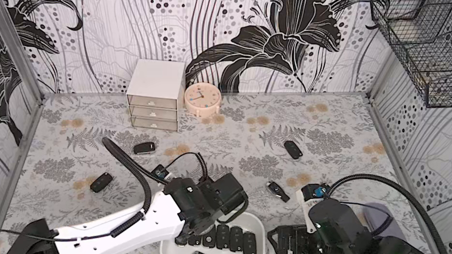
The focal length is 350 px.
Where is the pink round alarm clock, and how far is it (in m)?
(200, 100), 1.186 m
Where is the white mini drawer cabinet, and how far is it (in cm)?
(154, 91), 105.0 cm
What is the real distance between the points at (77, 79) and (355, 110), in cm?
95.2
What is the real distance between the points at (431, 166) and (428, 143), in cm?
6.4
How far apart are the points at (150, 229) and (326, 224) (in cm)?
29.0
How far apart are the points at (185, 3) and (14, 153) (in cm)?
71.4
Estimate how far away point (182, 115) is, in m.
1.179
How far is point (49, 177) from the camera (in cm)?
102.8
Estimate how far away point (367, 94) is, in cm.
126.3
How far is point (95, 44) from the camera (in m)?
1.115
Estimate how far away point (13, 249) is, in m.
0.461
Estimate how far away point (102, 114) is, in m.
1.180
